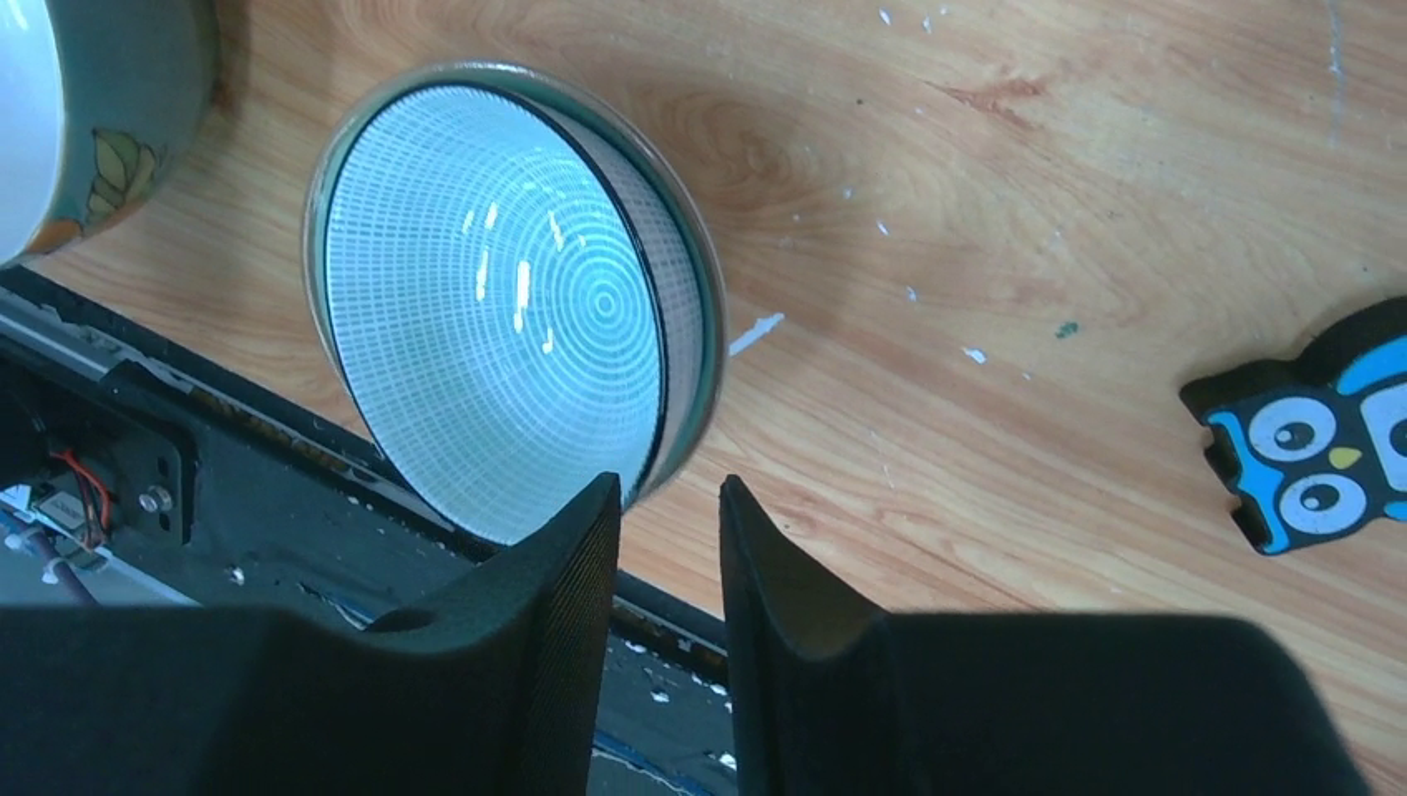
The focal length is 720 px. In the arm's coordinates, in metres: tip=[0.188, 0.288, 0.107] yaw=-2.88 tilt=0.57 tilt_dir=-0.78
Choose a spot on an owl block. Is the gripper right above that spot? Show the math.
Owl block: pixel (1306, 415)
Going straight down, the gripper lands at: (705, 437)
Error right in the image ~ 0.140 m
Error up in the image ~ 0.004 m
Image right, in the arm's axes = (cos(yaw), sin(yaw)) = (cos(-2.88), sin(-2.88)) = (-0.966, -0.259)
Image up, in the arm's axes = (-sin(yaw), cos(yaw)) = (0.259, -0.966)
Move = error right * image right + error up * image up = 0.140 * (-0.966, -0.259) + 0.004 * (0.259, -0.966) = (-0.134, -0.040) m
Goal = tip + move = (0.188, 0.288) + (-0.134, -0.040) = (0.054, 0.248) m
Length of the move = sqrt((-0.134)**2 + (-0.040)**2) = 0.140 m
Lined up (within 0.02 m)? 0.140 >= 0.02, so no
